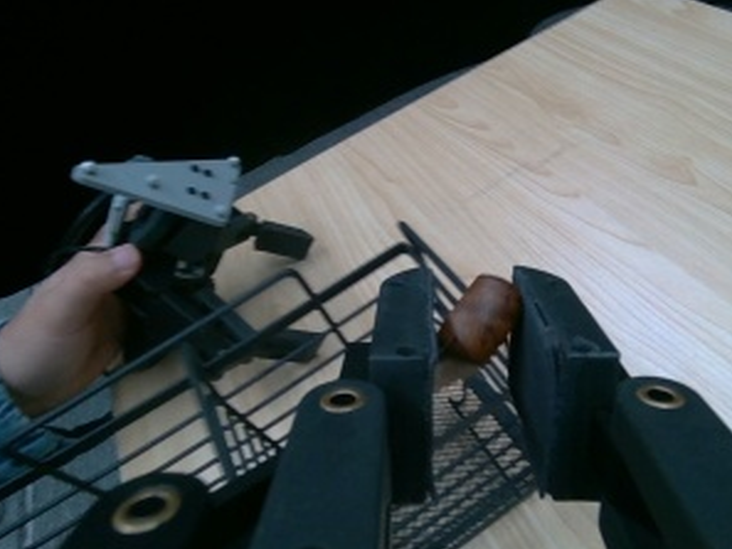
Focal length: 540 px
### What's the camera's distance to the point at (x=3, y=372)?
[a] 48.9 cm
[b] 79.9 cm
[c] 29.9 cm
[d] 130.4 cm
c

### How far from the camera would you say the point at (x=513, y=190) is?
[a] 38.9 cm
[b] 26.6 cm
a

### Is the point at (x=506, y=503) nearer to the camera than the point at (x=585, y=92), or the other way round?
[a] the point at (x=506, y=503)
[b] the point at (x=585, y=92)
a

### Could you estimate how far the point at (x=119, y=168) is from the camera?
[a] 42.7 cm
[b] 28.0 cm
b

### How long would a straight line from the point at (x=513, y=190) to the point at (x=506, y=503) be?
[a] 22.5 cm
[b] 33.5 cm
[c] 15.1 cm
a

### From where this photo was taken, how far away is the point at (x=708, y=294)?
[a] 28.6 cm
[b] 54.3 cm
a

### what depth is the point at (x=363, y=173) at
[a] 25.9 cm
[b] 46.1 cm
b

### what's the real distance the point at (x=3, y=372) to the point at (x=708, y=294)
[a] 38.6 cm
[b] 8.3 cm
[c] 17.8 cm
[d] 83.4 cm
a

